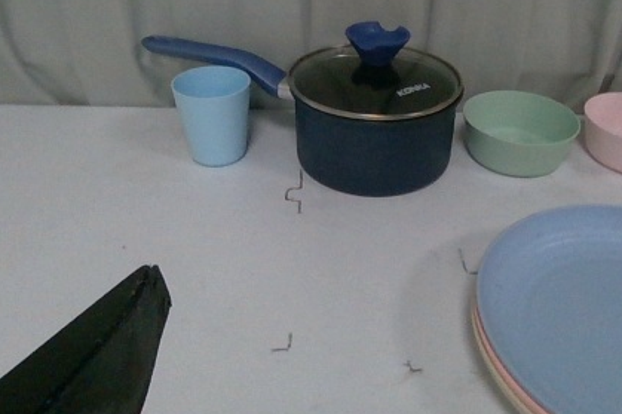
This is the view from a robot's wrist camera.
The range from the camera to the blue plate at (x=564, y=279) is 45 centimetres.
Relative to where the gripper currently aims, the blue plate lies 16 centimetres right and 24 centimetres down.
